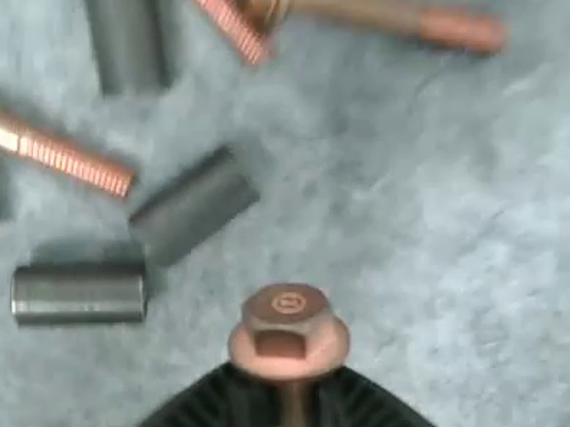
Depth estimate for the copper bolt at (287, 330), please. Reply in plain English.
Its depth is about 0.115 metres.
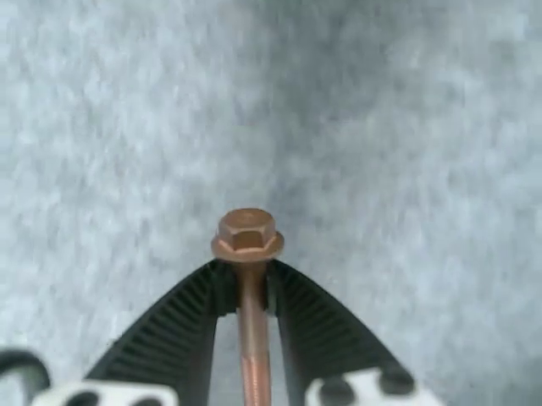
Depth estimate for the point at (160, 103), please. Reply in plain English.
Its depth is about 0.169 metres.
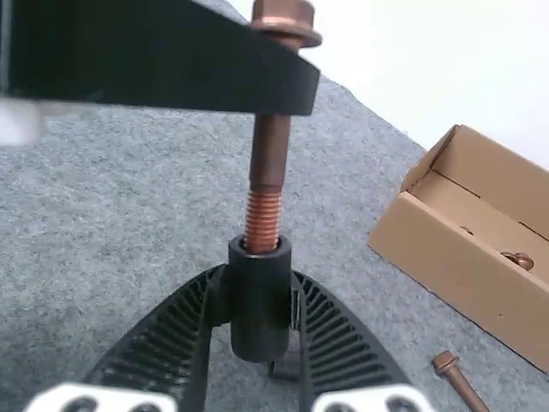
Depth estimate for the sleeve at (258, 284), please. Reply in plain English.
Its depth is about 0.114 metres.
